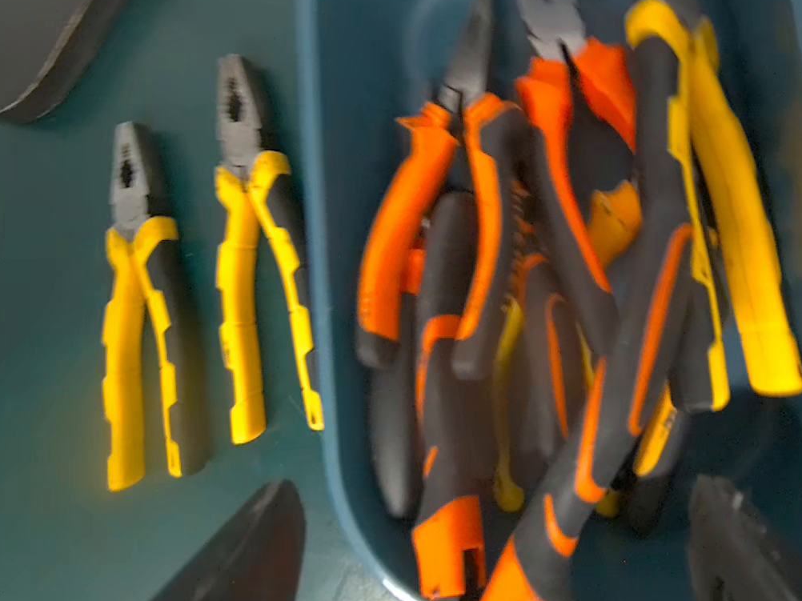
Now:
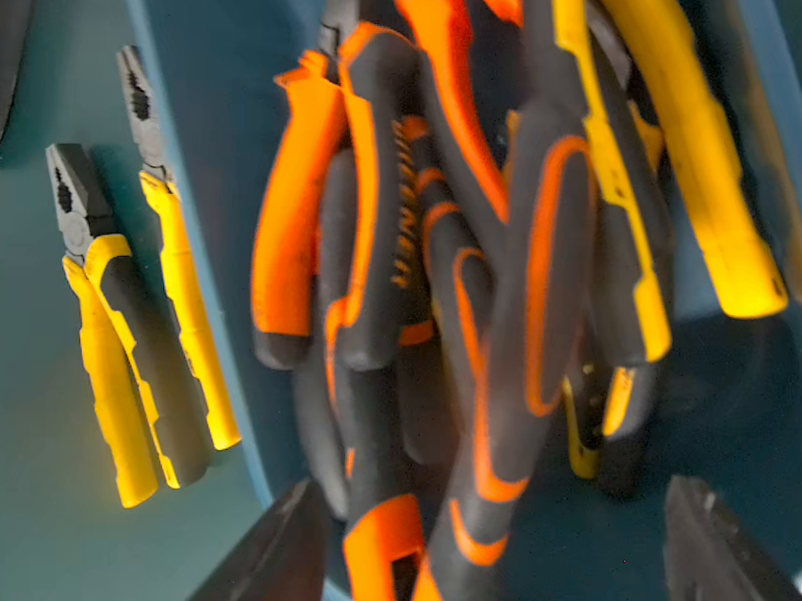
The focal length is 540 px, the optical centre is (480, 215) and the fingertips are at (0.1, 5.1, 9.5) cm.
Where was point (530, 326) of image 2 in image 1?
[643, 360]
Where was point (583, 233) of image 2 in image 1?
[681, 298]
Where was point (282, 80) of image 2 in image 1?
[407, 122]
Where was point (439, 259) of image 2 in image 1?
[531, 299]
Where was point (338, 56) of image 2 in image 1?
[463, 115]
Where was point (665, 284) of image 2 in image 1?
[725, 352]
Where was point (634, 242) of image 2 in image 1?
[711, 313]
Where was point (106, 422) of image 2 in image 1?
[112, 398]
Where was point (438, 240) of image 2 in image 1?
[531, 283]
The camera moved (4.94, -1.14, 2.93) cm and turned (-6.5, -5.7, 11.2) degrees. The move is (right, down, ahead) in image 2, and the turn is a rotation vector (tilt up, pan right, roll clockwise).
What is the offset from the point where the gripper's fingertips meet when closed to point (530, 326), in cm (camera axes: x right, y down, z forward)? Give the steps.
Match in image 1: (643, 360)
Lens distortion: small
Without the rotation = (643, 360) rotated by (6.5, 5.7, -11.2) degrees = (719, 261)
Parallax in x = 719 − 530 = 189 px
Pixels from centre = 719 − 480 = 239 px
Depth = (focal length × move right − pixels from centre × move ahead) / parallax = (540 × 4.94 − 239 × 2.93) / 189 = (2667.6 − 700.27) / 189 = 1967.33 / 189 = 10.4 cm
Right of the camera = (x − centre x) × depth / focal length = (530 − 480) × 10.4 / 540 = 1.0 cm
Down from the camera = (y − centre y) × depth / focal length = (326 − 215) × 10.4 / 540 = 2.1 cm
Offset = (right, down, depth) − fingertips = (1.0, 2.1, 10.4) − (0.1, 5.1, 9.5) = (0.9, -3.0, 0.9) cm
Would closing now pinch that exact spot? no
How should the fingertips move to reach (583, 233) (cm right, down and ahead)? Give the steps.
Match in image 1: (681, 298)
Lens distortion: small
Without the rotation = (681, 298) rotated by (6.5, 5.7, -11.2) degrees = (750, 191)
Parallax in x = 750 − 583 = 167 px
Pixels from centre = 750 − 480 = 270 px
Depth = (focal length × move right − pixels from centre × move ahead) / parallax = (540 × 4.94 − 270 × 2.93) / 167 = (2667.6 − 791.1) / 167 = 1876.5 / 167 = 11.2 cm
Right of the camera = (x − centre x) × depth / focal length = (583 − 480) × 11.2 / 540 = 2.1 cm
Down from the camera = (y − centre y) × depth / focal length = (233 − 215) × 11.2 / 540 = 0.4 cm
Offset = (right, down, depth) − fingertips = (2.1, 0.4, 11.2) − (0.1, 5.1, 9.5) = (2.0, -4.7, 1.7) cm
Would closing now pinch that exact spot? no
